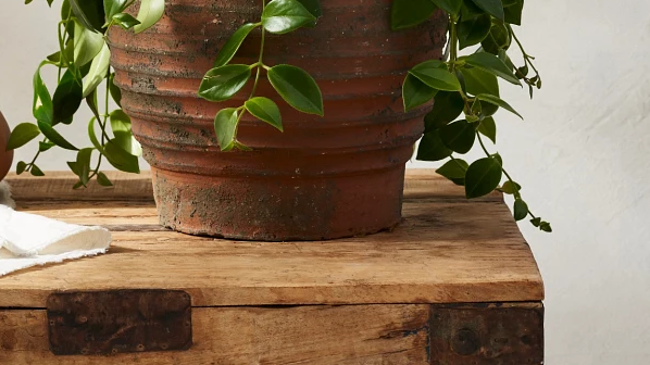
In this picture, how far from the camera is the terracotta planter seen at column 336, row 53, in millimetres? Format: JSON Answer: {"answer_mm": 1400}
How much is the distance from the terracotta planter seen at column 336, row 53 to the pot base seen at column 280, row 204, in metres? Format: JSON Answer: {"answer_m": 0.139}
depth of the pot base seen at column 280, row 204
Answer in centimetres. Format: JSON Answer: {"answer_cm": 144.3}
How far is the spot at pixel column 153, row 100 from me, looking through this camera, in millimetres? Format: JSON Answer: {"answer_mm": 1452}
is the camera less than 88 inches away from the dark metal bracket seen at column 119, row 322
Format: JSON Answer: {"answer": true}
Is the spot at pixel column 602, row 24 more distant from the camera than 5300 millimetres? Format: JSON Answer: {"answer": false}
